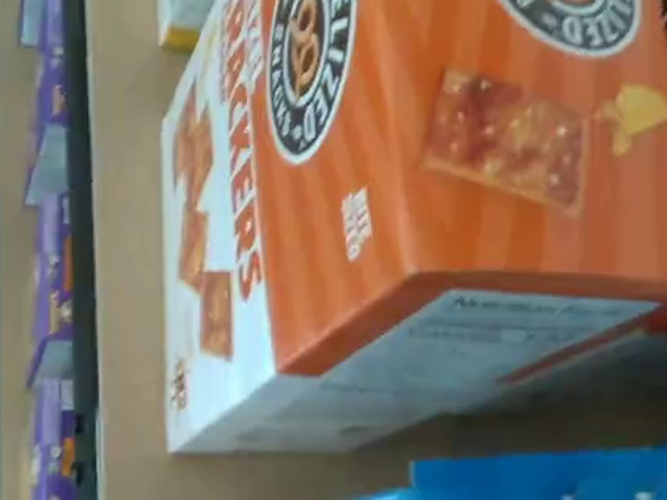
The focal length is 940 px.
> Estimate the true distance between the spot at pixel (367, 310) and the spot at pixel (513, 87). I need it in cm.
5.3 cm
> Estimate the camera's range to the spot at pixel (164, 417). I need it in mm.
356 mm
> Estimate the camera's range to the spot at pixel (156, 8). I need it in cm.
41.8 cm
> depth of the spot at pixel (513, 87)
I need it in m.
0.189 m
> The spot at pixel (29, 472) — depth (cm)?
85.7 cm
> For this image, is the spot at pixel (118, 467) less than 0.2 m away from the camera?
nope
